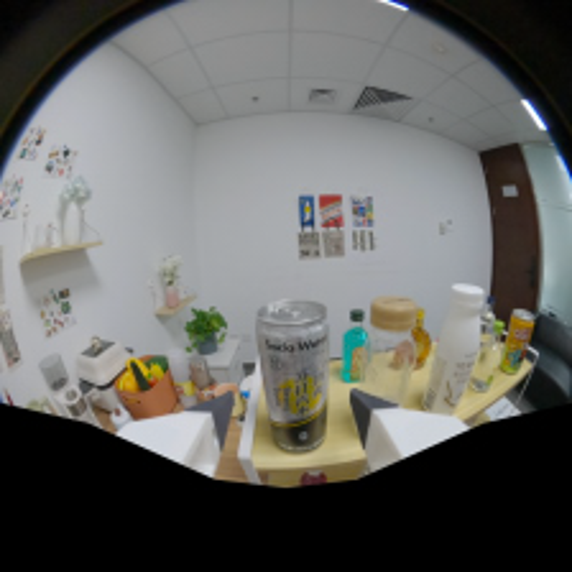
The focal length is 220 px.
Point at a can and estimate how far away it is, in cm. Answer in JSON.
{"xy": [292, 374], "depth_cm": 14.6}
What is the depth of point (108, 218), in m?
0.750
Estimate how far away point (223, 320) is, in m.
1.397
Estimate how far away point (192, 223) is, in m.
1.823
